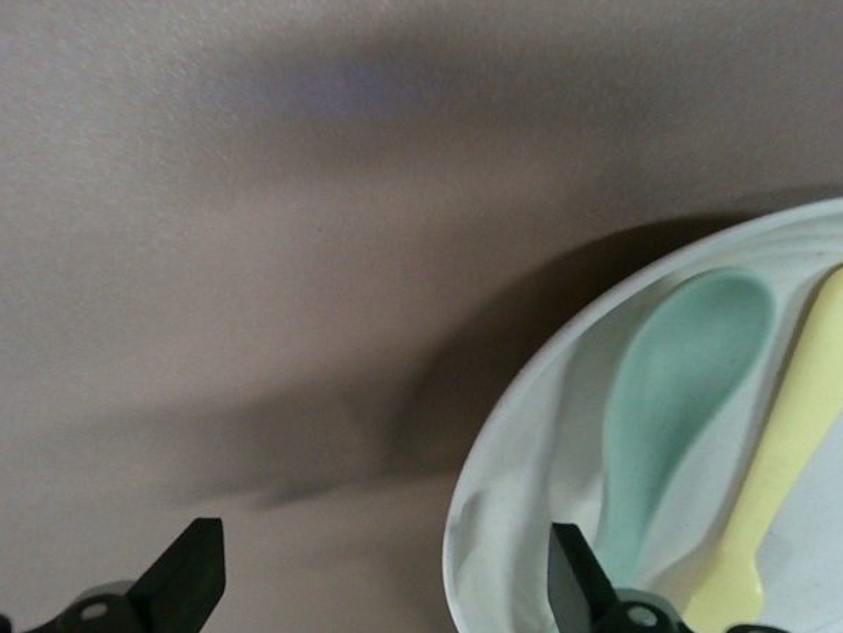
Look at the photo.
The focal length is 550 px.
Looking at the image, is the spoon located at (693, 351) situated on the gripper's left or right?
right
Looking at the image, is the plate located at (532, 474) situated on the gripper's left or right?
right
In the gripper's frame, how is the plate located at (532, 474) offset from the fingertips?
right 4.5cm; up 2.1cm; forward 1.0cm
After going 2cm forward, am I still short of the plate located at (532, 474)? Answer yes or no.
no
